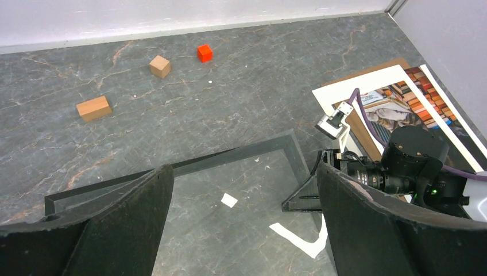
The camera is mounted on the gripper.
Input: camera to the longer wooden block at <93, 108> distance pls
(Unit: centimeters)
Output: 44.4 cm
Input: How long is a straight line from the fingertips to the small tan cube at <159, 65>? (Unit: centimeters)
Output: 43.0 cm
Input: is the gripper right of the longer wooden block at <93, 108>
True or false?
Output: True
